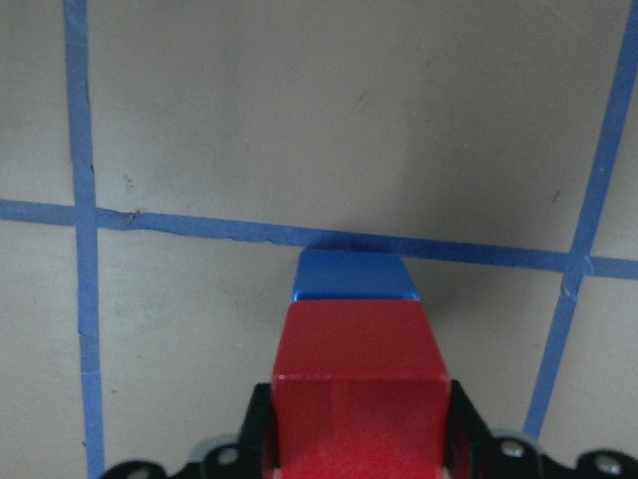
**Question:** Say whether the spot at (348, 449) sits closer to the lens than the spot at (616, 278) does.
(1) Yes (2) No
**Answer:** 1

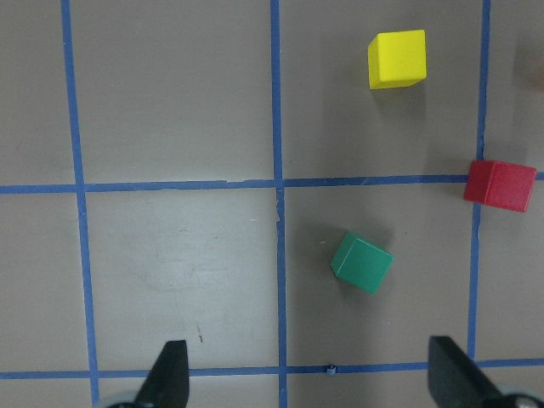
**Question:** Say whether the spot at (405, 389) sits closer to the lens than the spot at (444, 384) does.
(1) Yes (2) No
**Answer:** 2

